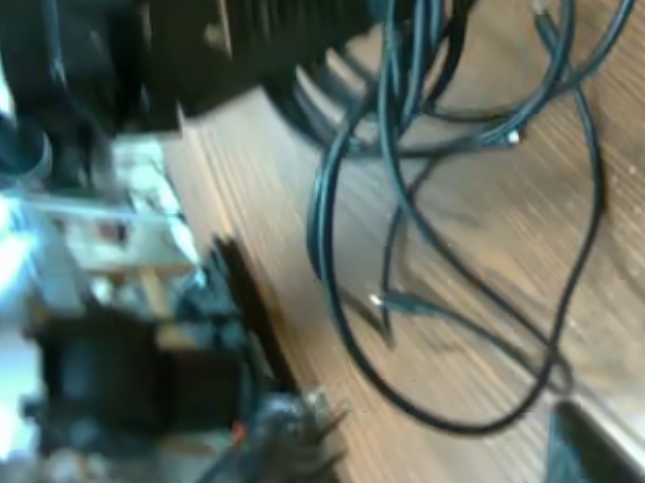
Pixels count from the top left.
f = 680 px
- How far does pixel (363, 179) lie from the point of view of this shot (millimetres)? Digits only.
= 481
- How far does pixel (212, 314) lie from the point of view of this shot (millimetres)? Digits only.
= 580
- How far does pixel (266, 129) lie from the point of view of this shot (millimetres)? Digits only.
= 616
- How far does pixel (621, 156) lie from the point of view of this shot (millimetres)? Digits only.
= 302
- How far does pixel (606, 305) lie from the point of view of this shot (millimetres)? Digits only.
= 302
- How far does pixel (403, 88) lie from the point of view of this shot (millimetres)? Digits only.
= 215
